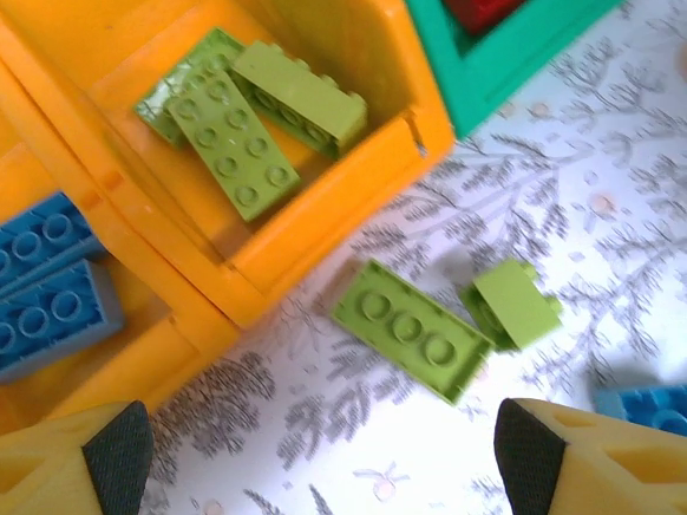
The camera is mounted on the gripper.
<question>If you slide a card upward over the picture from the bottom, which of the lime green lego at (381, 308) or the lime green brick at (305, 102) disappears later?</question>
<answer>the lime green brick</answer>
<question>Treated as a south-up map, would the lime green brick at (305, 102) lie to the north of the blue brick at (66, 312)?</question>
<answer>no</answer>
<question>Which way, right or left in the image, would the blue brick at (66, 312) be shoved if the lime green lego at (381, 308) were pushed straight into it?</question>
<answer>left</answer>
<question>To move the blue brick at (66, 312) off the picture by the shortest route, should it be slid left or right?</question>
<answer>left</answer>
